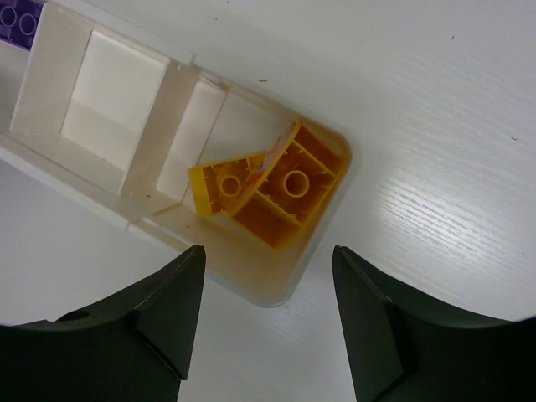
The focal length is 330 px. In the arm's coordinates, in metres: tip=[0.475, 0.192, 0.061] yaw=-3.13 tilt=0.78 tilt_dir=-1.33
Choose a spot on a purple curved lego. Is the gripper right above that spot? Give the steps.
Purple curved lego: pixel (23, 17)
Where the gripper would land: (279, 241)
Gap right in the picture ≈ -0.171 m
Gap up in the picture ≈ 0.137 m
Picture right, in the arm's axes = (cos(yaw), sin(yaw)) = (cos(-3.13), sin(-3.13)) = (-1.000, -0.012)
Picture up, in the arm's axes = (-sin(yaw), cos(yaw)) = (0.012, -1.000)
Move = gap right · picture right + gap up · picture up = -0.171 · (-1.000, -0.012) + 0.137 · (0.012, -1.000) = (0.173, -0.135) m
Goal = tip + move = (0.475, 0.192) + (0.173, -0.135) = (0.648, 0.057) m
Length of the move = √(0.173² + (-0.135)²) = 0.219 m
Lined up (within 0.02 m)? 0.219 ≥ 0.02, so no
